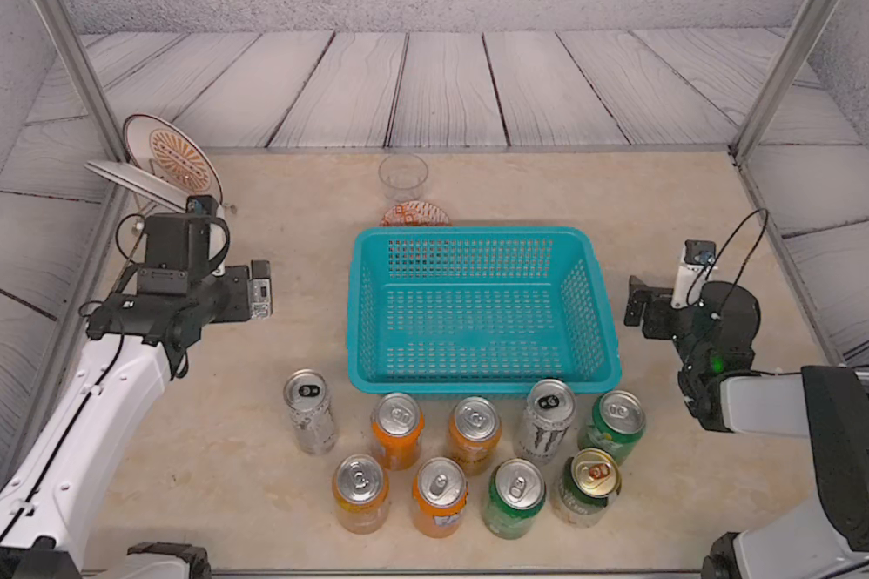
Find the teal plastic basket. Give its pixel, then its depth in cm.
(447, 312), 102.0 cm
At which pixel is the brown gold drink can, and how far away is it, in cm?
(589, 480), 74.5 cm
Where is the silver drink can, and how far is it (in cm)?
(309, 399), 78.0 cm
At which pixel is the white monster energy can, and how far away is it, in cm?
(546, 423), 75.9 cm
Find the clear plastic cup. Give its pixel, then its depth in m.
(402, 177), 1.159 m
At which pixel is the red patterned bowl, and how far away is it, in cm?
(404, 213), 108.8 cm
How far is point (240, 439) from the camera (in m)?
0.88
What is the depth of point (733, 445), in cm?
88.0
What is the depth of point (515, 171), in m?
1.21
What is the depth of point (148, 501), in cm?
83.9
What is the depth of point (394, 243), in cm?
108.7
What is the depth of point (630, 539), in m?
0.81
